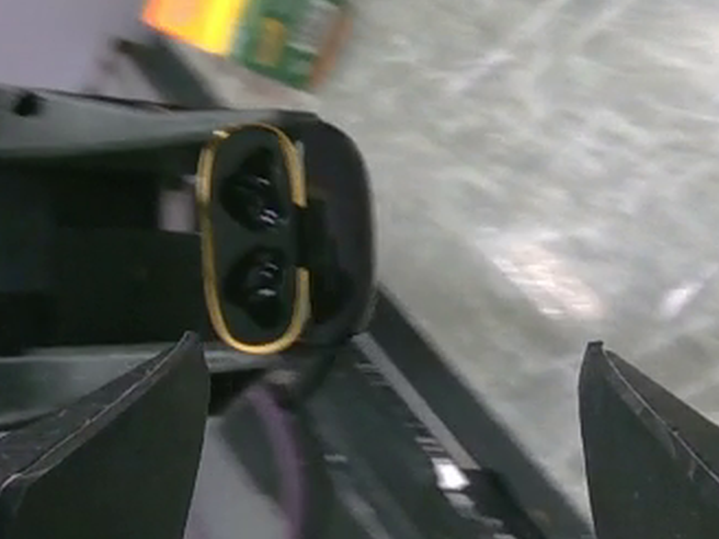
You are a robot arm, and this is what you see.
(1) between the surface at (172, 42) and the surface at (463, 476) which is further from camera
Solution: surface at (172, 42)
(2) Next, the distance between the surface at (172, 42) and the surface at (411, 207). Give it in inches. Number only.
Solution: 12.5
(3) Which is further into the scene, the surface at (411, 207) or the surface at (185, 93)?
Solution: surface at (185, 93)
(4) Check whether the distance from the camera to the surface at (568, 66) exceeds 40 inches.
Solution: No.
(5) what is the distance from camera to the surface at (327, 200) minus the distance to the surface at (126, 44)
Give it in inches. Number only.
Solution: -23.2
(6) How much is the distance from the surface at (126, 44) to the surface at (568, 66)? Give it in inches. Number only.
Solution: 17.9
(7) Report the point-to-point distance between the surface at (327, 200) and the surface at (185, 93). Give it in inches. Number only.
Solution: 21.9
